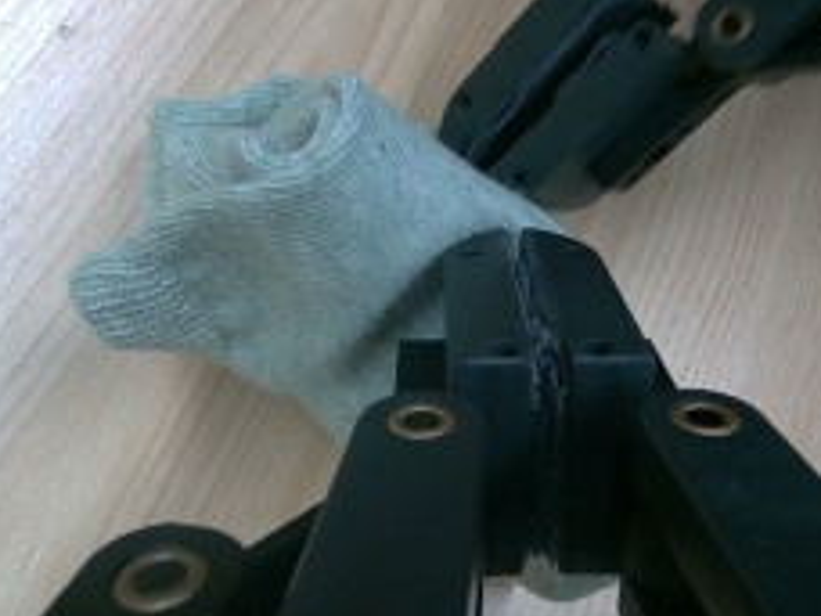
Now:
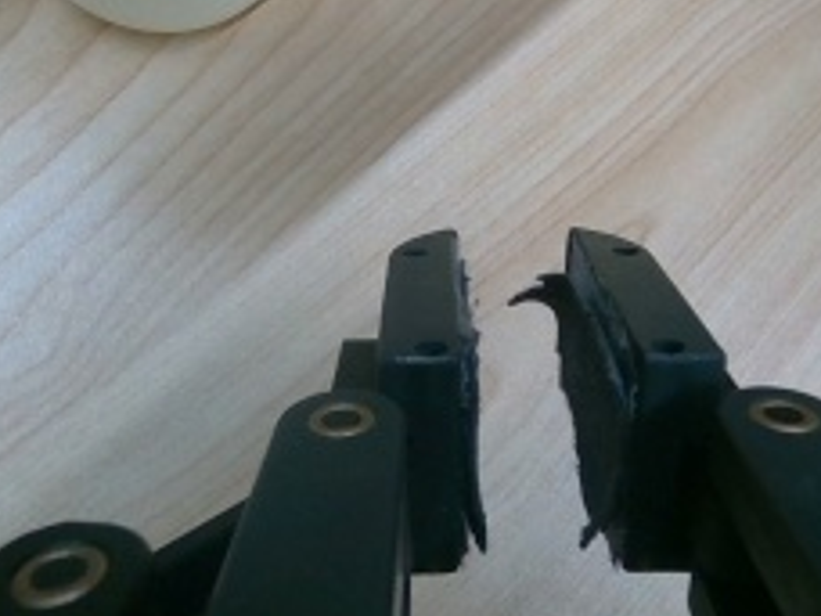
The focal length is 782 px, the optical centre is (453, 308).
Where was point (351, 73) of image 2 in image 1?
out of view
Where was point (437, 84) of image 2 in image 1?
out of view
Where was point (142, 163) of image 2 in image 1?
out of view
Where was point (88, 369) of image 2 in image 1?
out of view
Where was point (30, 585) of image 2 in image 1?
on the gripper
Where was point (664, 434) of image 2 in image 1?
on the gripper
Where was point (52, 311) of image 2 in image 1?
out of view
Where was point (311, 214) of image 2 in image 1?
out of view
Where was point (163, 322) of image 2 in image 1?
out of view
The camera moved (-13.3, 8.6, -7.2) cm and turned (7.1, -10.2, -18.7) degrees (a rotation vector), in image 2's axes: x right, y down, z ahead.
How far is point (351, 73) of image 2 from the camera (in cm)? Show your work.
In image 1: out of view, so can't triangulate
Depth by eye ≈ 16.4 cm
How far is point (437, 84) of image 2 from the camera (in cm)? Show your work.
In image 1: out of view, so can't triangulate
Depth by eye ≈ 16.8 cm
